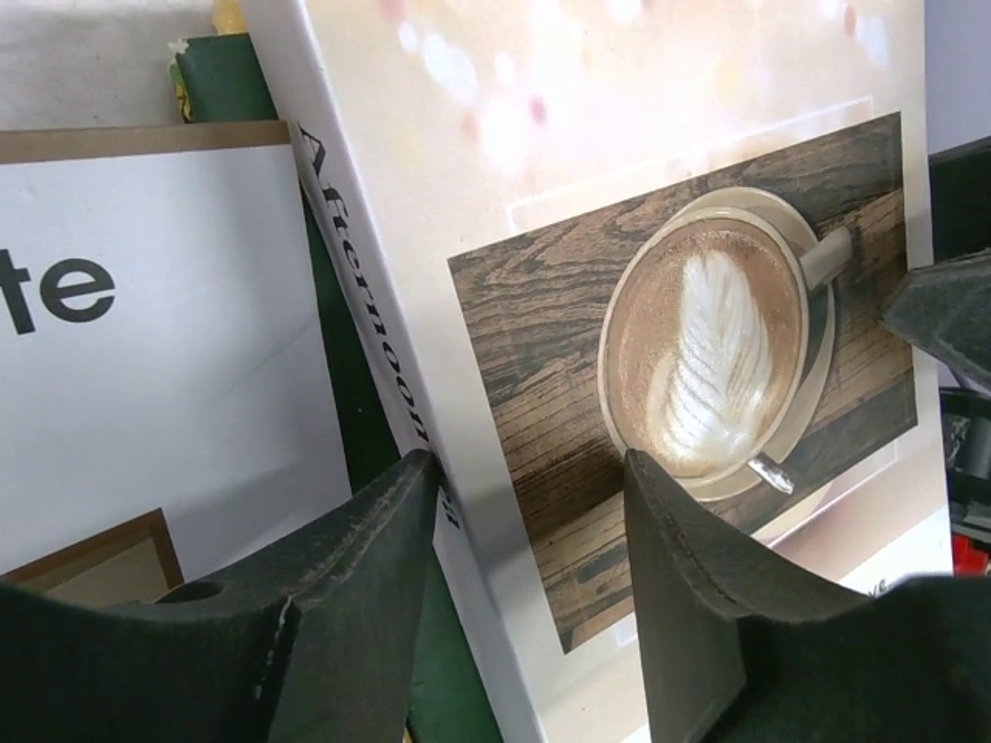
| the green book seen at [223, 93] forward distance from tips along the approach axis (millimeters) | 44 |
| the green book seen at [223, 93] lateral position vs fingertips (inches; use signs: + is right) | -2 |
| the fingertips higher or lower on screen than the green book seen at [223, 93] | lower |
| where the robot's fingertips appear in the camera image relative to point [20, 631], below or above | above |
